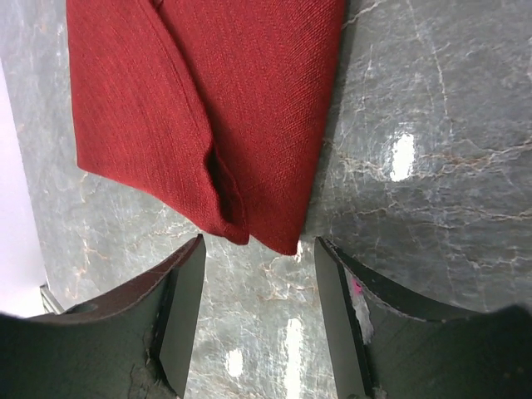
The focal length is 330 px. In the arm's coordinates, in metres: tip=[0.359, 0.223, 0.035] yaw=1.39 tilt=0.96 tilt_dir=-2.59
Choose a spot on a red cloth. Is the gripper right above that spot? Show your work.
Red cloth: at (202, 96)
Going straight down, the gripper lands at: (272, 241)
Error right in the picture ≈ -0.056 m
Error up in the picture ≈ 0.070 m
Picture right, in the arm's axes = (cos(yaw), sin(yaw)) = (cos(1.39), sin(1.39)) = (0.180, 0.984)
Picture up, in the arm's axes = (-sin(yaw), cos(yaw)) = (-0.984, 0.180)
Move = error right · picture right + error up · picture up = -0.056 · (0.180, 0.984) + 0.070 · (-0.984, 0.180) = (-0.079, -0.043) m
New position = tip + move = (0.359, 0.223) + (-0.079, -0.043) = (0.280, 0.180) m
Length of the move = √((-0.079)² + (-0.043)²) = 0.090 m
Lined up (within 0.02 m)? 0.090 ≥ 0.02, so no
